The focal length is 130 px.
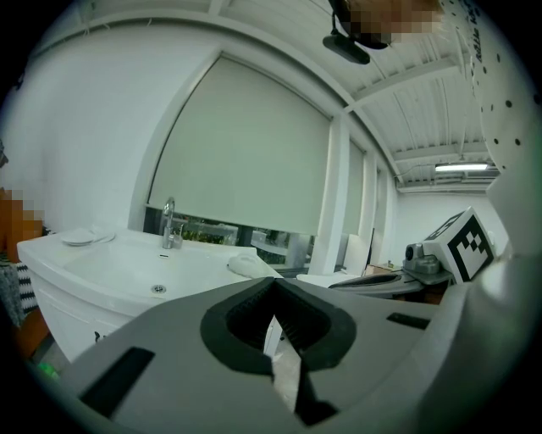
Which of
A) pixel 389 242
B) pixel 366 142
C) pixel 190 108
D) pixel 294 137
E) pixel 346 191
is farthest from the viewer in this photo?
pixel 389 242

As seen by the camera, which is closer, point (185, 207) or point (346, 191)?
point (185, 207)

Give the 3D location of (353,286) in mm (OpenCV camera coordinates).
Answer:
(99, 86, 130)

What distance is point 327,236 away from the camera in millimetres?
1309

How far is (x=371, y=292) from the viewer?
0.092 metres

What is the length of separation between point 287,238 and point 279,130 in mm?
1350

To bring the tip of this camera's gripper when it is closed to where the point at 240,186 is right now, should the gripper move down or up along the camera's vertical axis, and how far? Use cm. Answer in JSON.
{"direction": "up", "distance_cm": 27.8}

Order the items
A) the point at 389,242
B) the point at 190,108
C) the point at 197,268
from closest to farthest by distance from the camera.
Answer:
the point at 197,268 < the point at 190,108 < the point at 389,242

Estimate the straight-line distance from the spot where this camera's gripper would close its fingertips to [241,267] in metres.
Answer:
0.457

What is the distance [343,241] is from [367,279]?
87.49 inches

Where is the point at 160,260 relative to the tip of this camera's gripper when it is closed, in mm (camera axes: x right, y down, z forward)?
(-504, 147, 333)

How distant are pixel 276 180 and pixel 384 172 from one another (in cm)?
291.4

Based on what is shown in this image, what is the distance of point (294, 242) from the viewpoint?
1.720 metres

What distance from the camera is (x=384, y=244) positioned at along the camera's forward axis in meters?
2.244

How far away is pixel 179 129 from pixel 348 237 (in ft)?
8.665

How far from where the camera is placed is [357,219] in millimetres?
1889

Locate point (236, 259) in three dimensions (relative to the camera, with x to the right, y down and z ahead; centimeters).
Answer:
(-15.8, 19.6, 53.7)

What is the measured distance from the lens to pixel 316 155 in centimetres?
131.8

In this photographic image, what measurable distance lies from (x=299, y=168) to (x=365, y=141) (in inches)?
63.93

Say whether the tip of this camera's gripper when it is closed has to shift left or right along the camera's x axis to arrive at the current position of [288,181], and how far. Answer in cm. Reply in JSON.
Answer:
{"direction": "right", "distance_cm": 13.9}

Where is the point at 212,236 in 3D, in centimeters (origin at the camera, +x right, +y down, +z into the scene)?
(-72.7, 25.7, 144.6)

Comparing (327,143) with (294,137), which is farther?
(327,143)

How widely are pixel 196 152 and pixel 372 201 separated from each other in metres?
2.456

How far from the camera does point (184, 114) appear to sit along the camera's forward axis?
2.247 ft

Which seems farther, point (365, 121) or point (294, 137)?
point (365, 121)

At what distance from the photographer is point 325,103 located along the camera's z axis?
4.163 ft

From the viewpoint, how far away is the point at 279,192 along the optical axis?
1111 millimetres
